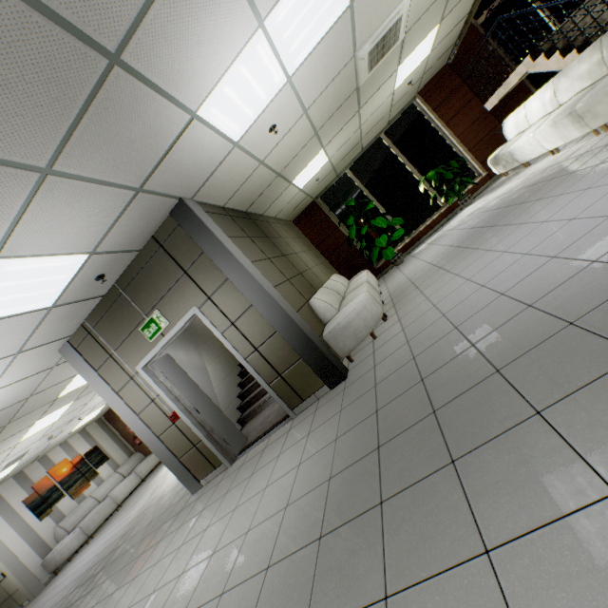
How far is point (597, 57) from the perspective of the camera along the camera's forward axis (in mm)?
4496

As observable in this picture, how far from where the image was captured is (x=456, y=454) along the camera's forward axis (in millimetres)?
1690

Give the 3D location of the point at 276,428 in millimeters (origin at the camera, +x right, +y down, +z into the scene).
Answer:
(-413, 1904, 4633)

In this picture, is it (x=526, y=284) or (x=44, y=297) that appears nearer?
(x=526, y=284)

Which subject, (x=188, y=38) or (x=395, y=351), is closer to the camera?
(x=188, y=38)

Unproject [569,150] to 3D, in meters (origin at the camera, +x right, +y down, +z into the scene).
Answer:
(4.55, -2.63, 5.21)

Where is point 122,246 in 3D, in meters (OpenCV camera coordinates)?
(-2.37, -0.75, 3.96)

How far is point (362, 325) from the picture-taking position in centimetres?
451

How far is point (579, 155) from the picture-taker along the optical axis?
4539 mm

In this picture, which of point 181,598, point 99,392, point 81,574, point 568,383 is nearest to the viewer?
point 568,383

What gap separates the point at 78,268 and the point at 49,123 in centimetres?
200

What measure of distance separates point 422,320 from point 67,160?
3874 millimetres

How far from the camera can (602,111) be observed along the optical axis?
4.30 meters

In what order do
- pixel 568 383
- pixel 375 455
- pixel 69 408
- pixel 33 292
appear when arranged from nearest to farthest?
pixel 568 383
pixel 375 455
pixel 33 292
pixel 69 408

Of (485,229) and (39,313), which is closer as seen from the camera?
(39,313)

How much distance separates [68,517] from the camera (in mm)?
10320

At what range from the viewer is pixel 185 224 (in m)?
4.12

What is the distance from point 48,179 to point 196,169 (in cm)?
167

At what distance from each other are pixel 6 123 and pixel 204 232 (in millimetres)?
2247

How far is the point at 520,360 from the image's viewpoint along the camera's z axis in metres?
1.92

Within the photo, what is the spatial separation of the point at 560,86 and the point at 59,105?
7437 mm

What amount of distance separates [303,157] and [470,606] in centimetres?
648

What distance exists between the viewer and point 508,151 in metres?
6.78
